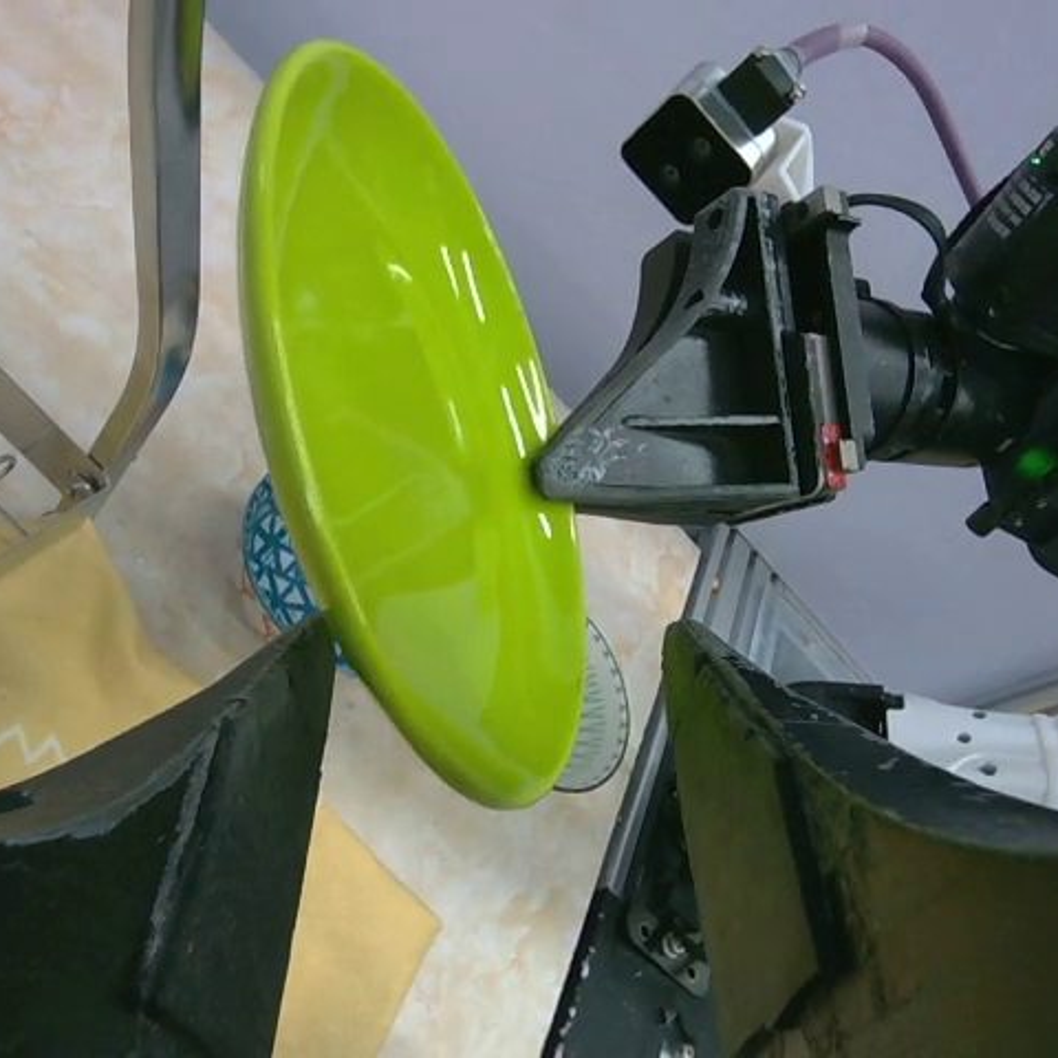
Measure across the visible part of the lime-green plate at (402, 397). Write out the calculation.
Real size: about 13.7 cm
Edges: (300, 49), (516, 805)
Size in pixels = sqrt((516 - 300)^2 + (805 - 49)^2) = 786 px
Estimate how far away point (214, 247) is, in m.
0.529
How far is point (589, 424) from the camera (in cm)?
24.4
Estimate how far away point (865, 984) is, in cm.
6.5
